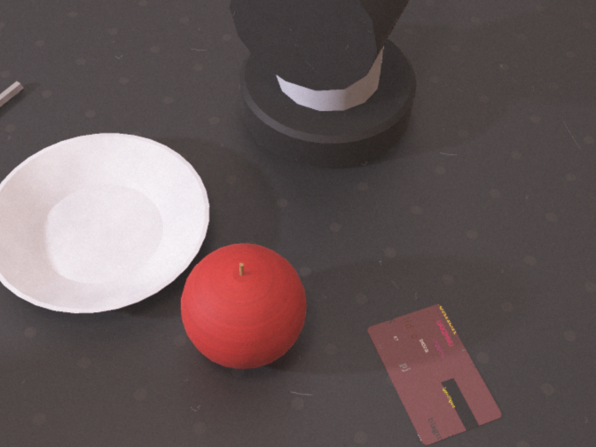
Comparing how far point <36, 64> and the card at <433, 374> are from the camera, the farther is point <36, 64>.
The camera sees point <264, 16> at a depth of 545 millimetres.
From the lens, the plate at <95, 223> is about 591 millimetres away.
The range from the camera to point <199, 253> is 582 millimetres.
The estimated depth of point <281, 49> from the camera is 561 millimetres.
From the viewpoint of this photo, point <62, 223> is 590 millimetres away.
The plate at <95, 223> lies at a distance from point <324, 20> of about 214 millimetres.
